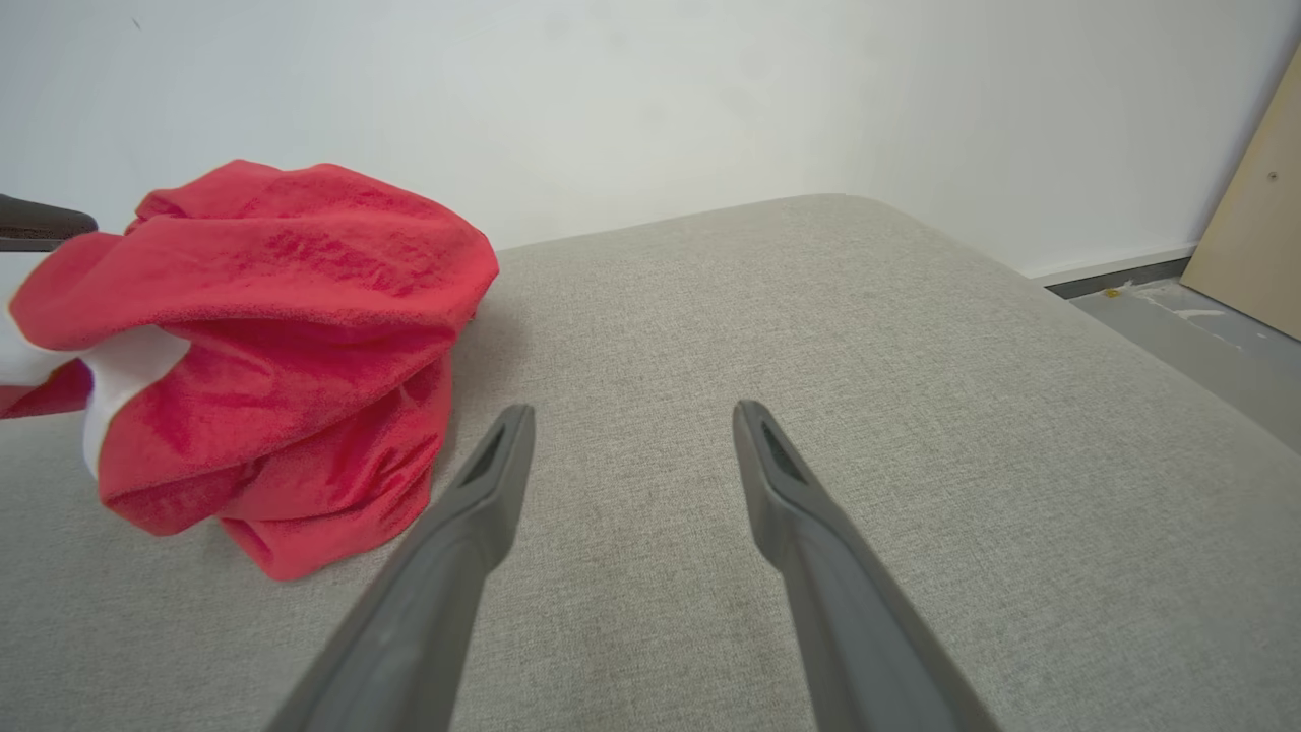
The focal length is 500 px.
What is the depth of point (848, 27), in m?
0.582
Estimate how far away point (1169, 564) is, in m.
0.172
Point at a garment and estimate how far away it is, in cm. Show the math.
Pixel: (273, 334)
Edges: (169, 535), (305, 168)
Span in the image = sqrt((305 - 169)^2 + (535 - 168)^2) = 391 px
Actual span ≈ 15.7 cm
Depth = focal length * actual span / span in the image = 500 * 15.7 / 391 = 20.1 cm
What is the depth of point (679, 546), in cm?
20.0
